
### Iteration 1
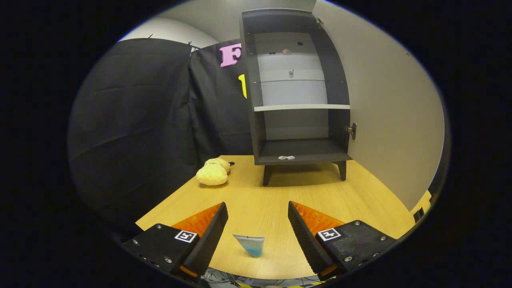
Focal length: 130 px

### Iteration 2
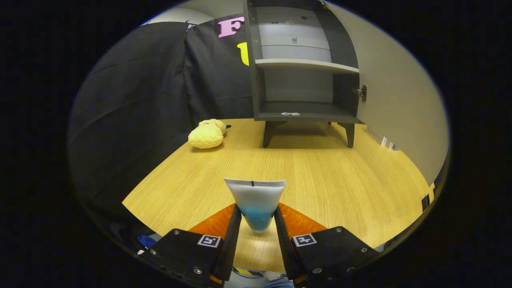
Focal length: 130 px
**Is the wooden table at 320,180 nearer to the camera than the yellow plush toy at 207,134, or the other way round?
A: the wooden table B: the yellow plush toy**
A

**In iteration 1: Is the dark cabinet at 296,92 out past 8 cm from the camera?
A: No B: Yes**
B

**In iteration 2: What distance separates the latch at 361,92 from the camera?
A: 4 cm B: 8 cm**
B

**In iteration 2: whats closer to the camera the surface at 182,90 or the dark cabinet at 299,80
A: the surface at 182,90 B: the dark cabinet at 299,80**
B

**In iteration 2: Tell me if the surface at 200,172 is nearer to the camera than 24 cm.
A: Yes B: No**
A

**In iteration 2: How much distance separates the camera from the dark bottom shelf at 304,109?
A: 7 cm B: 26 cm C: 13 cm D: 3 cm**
C

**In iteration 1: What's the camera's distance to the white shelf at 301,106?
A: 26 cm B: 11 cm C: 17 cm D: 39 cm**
B

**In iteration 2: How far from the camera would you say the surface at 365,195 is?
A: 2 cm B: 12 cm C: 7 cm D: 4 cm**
C

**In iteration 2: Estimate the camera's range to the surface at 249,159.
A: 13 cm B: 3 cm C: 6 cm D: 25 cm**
A

